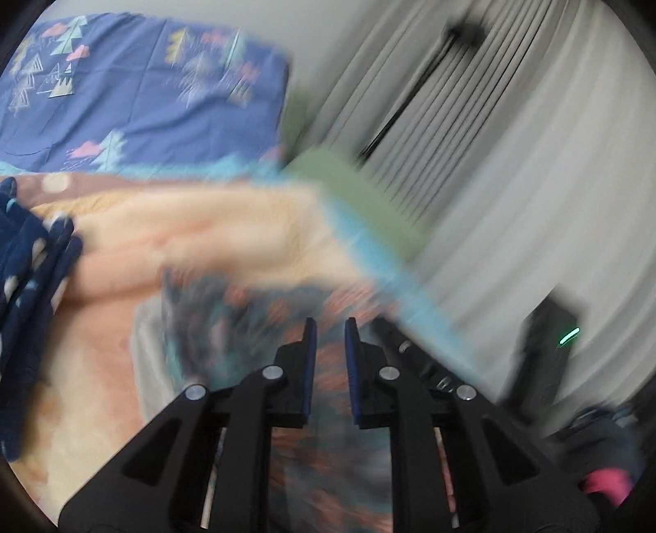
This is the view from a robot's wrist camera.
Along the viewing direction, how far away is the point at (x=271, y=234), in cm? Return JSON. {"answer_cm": 40.5}
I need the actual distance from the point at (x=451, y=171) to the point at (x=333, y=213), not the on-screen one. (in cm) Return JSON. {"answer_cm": 43.5}
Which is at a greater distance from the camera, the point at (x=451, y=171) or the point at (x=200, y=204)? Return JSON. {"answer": "point at (x=451, y=171)"}
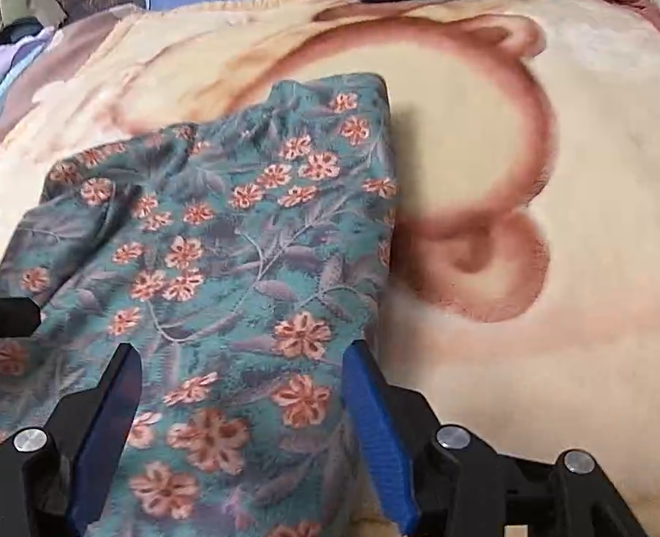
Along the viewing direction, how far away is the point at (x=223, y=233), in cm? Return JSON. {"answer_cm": 22.3}
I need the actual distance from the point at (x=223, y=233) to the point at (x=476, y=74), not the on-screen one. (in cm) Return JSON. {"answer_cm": 21.4}
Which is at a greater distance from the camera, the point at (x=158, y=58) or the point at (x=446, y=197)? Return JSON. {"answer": "point at (x=158, y=58)"}
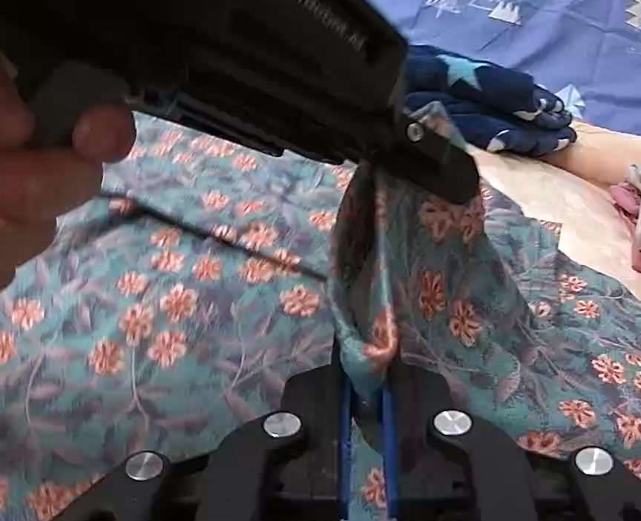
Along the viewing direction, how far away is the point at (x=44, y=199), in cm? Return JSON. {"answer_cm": 10.0}
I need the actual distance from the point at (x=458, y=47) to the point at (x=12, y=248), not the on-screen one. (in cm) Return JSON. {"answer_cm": 115.1}
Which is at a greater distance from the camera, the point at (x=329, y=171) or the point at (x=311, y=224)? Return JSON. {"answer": "point at (x=329, y=171)"}
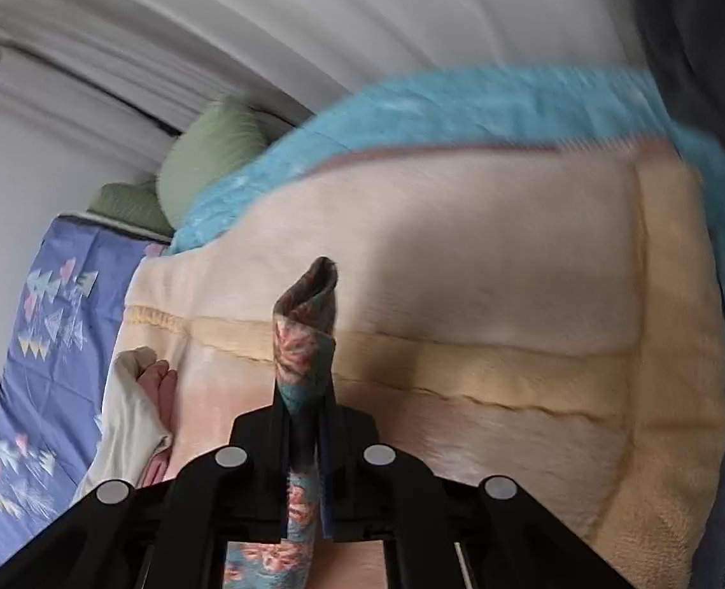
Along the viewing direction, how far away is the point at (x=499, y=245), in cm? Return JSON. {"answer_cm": 17.7}
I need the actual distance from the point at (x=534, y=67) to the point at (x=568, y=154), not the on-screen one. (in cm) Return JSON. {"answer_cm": 19.1}
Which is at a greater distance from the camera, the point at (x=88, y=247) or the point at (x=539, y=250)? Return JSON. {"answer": "point at (x=88, y=247)"}
